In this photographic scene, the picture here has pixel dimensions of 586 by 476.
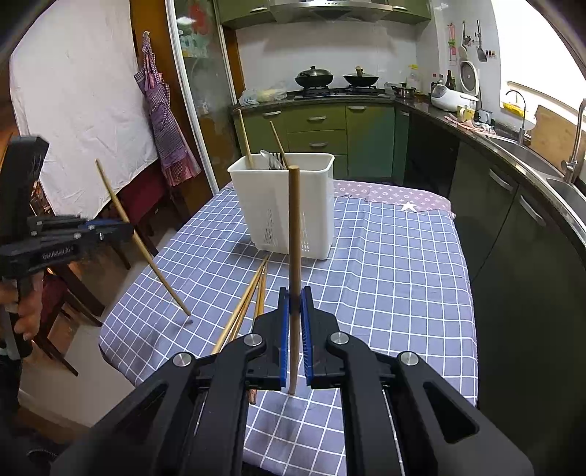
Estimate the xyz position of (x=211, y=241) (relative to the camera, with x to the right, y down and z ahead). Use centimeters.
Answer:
(-16.2, -0.2, 44.4)

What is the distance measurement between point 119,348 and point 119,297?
56.83 inches

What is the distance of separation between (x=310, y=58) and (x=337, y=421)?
2.36 m

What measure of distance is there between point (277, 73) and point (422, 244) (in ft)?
6.96

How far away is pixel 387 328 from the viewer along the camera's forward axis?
0.849 ft

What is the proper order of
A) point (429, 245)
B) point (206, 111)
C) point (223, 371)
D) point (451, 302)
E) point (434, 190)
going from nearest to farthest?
1. point (223, 371)
2. point (451, 302)
3. point (429, 245)
4. point (434, 190)
5. point (206, 111)

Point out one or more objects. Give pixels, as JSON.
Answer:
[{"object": "paler chopstick", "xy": [293, 264]}]

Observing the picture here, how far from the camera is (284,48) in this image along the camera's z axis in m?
1.52

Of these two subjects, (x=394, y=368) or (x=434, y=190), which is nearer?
(x=394, y=368)

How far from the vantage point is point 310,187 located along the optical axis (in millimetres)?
274

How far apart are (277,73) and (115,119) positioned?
1.55 meters

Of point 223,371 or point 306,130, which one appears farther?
point 306,130

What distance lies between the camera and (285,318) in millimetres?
99

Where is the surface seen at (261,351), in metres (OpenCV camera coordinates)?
(-0.011, 0.042, 0.079)

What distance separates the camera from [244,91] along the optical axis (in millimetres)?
1685

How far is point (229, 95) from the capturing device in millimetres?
1530

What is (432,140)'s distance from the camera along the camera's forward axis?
3.150 ft

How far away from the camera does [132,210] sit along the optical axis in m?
1.13
